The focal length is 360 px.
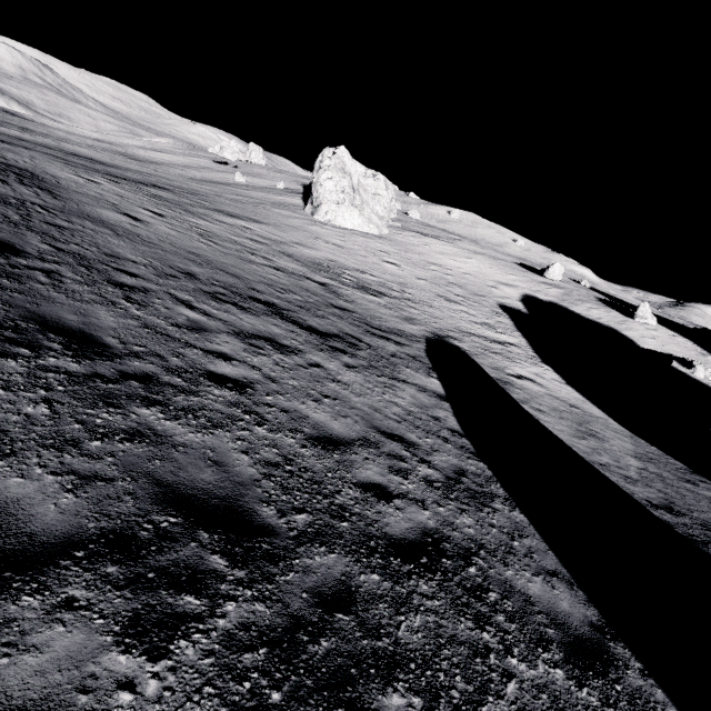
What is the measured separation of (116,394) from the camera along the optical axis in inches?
186

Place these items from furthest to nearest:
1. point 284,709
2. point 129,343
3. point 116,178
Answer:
1. point 116,178
2. point 129,343
3. point 284,709

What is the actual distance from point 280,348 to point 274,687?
6935mm

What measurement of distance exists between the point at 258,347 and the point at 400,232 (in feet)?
115

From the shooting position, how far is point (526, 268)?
40156mm

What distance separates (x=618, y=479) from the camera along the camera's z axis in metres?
10.1

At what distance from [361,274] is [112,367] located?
61.3 ft

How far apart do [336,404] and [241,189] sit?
49147 millimetres

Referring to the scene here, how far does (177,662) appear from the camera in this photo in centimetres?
242

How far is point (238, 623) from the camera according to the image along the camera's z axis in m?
2.82

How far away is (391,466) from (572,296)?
3460 cm

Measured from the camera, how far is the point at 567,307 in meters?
31.0

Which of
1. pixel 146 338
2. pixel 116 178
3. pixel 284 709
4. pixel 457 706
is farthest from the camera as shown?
pixel 116 178

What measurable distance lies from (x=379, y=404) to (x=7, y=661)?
6.78 m

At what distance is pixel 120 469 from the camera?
368 centimetres

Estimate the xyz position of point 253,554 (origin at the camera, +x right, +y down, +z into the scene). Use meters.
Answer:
(-0.99, 1.94, 3.45)

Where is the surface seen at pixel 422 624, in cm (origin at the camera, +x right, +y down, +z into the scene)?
(67, 267, 353)

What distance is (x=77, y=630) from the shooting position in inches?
92.4

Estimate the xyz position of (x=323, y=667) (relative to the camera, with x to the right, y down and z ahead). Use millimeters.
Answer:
(-248, 2443, 2787)

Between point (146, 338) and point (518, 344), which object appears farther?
point (518, 344)

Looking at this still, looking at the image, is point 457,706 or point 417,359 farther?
point 417,359

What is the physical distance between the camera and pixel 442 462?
23.1ft

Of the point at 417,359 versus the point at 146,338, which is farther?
the point at 417,359
